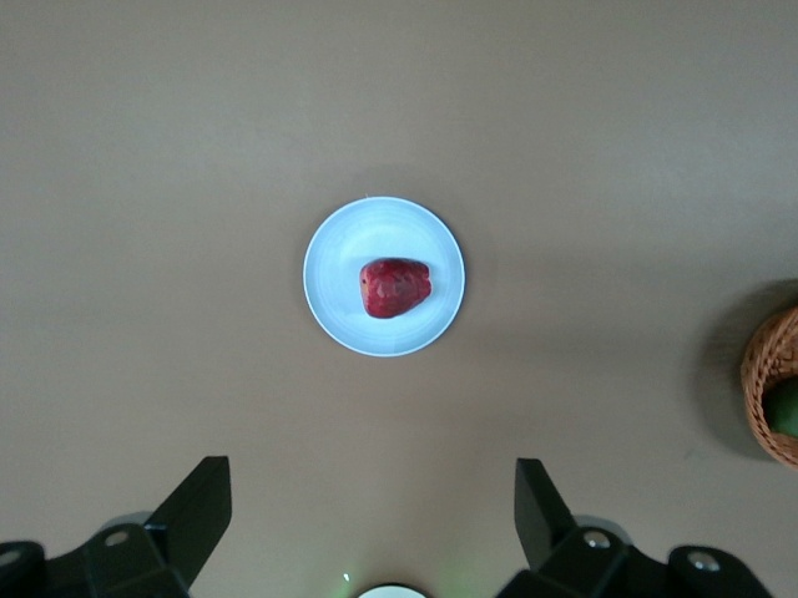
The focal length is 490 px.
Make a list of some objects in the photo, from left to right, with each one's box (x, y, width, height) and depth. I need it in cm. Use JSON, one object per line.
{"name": "light blue plate", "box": [304, 197, 161, 161], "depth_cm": 60.4}
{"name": "red apple", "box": [360, 258, 71, 61], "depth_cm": 54.6}
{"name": "brown wicker basket", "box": [741, 308, 57, 162], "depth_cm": 54.3}

